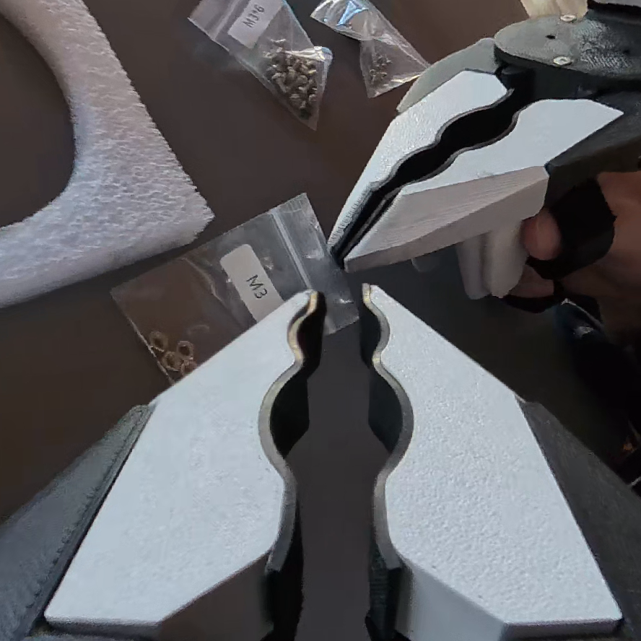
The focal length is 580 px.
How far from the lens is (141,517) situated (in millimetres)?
76

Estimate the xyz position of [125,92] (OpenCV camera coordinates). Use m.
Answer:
(-0.053, -0.062, 0.165)

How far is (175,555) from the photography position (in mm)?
71

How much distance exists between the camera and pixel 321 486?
172 mm

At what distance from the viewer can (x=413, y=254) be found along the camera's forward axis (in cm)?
16.9

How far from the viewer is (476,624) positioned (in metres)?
0.06

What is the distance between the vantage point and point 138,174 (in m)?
0.16

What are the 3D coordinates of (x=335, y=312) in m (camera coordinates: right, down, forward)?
(0.005, -0.002, 0.174)

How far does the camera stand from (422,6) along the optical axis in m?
0.37

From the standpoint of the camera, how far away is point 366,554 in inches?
6.78

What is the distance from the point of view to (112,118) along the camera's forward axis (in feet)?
0.52
